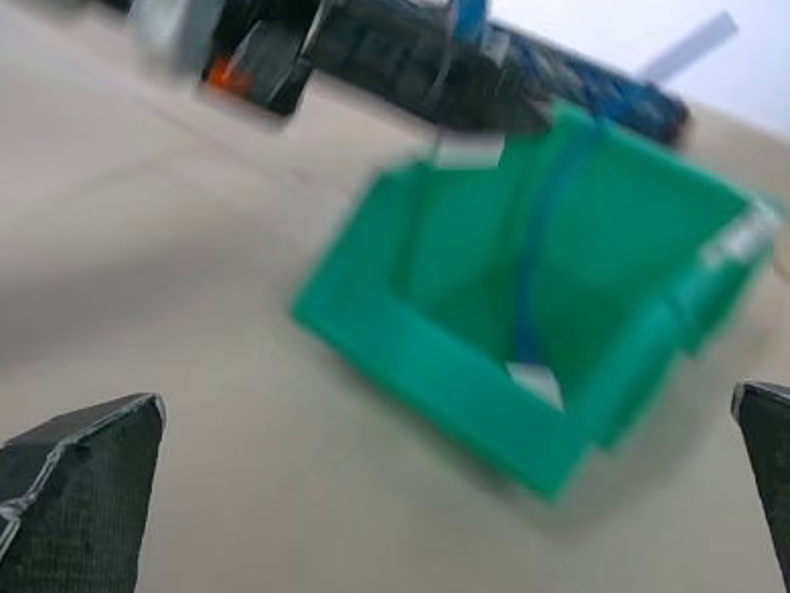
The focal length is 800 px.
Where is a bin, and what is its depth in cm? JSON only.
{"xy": [448, 355], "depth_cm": 27.6}
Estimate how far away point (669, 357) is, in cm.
25.8
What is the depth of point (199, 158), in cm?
43.8
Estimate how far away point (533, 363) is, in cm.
33.2
